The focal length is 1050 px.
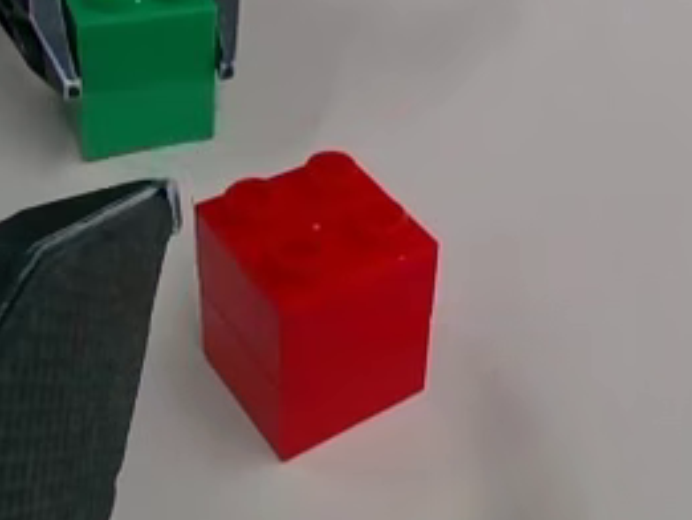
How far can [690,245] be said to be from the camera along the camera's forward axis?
0.234 meters

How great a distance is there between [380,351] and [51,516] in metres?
0.113

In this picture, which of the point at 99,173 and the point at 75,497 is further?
the point at 99,173

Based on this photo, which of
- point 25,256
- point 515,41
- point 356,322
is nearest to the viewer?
point 25,256

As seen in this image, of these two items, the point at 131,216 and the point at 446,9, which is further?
the point at 446,9

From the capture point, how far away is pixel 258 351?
18.4 centimetres

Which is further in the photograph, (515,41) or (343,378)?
(515,41)

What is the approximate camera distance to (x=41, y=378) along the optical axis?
0.076 m

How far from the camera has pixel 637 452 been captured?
19.2 centimetres

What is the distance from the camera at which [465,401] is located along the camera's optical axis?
0.662 feet

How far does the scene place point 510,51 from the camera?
299 millimetres

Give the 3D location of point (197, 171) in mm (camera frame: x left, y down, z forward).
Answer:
(35, -21, 253)

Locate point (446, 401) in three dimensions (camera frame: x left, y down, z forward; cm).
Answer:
(-1.9, 2.7, 20.2)

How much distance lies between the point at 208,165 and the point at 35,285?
7.11 inches

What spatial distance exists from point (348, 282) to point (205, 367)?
4.7 centimetres

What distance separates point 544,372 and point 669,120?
0.102 metres

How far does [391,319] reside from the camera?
0.185m

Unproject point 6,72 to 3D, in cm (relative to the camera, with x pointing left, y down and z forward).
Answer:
(8.8, -4.9, 28.0)

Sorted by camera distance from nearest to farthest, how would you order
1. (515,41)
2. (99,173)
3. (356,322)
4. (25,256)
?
(25,256) → (356,322) → (99,173) → (515,41)

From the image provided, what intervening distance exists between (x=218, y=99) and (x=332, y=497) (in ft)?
0.410

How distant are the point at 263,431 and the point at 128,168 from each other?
3.40 inches

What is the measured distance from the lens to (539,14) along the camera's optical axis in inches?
12.46

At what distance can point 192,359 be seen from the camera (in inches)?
8.28
